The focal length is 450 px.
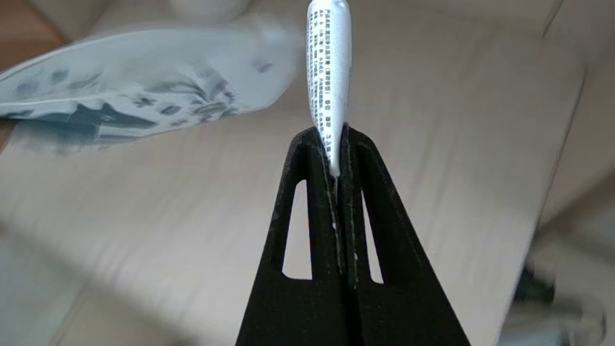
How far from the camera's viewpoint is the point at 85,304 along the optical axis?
48.21 inches

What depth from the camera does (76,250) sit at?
0.389 meters

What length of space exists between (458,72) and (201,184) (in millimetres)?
236

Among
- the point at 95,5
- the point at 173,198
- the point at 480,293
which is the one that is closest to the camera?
the point at 480,293

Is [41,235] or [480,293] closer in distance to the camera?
[480,293]

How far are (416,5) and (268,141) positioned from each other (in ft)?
0.595

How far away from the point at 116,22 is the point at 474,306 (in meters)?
0.453

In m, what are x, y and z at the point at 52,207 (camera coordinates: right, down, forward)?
(-0.232, 0.031, 0.403)

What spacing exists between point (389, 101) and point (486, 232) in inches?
5.13

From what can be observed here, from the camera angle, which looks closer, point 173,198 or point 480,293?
point 480,293

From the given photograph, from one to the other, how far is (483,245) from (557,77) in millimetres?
147

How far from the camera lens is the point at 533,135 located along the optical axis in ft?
1.123

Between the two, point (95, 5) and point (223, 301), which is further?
point (95, 5)

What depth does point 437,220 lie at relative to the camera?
0.337m

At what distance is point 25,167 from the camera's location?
41.9cm

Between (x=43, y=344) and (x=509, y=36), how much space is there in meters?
1.346

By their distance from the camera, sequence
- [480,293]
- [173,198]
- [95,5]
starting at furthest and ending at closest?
[95,5] > [173,198] > [480,293]

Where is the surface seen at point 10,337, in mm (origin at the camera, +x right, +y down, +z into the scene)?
(-830, 458, 1243)

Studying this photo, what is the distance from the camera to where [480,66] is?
373 mm

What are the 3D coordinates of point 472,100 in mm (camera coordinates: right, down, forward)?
(132, -58, 365)

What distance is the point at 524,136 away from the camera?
1.127ft

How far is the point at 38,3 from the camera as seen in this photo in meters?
0.424

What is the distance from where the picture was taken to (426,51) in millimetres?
391
